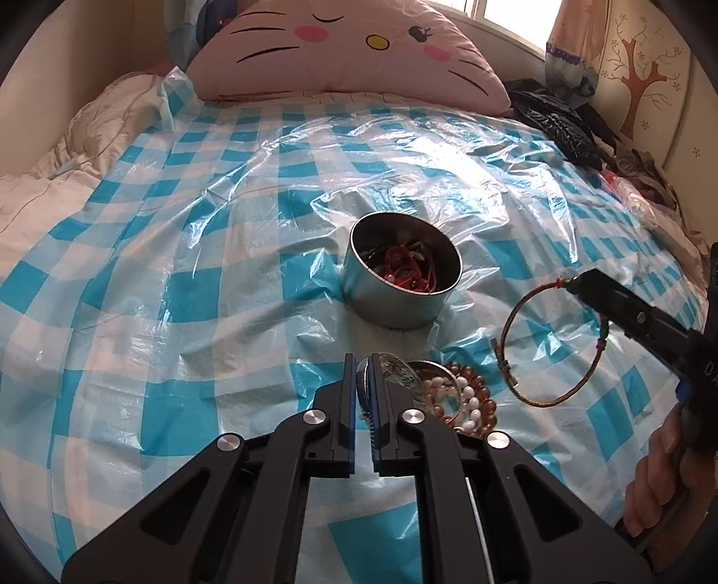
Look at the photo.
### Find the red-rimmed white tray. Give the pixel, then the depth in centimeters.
This image doesn't seem to have a red-rimmed white tray in it.

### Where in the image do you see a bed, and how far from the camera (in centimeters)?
(180, 270), 22.0 cm

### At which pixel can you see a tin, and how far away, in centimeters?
(395, 306), 20.2 cm

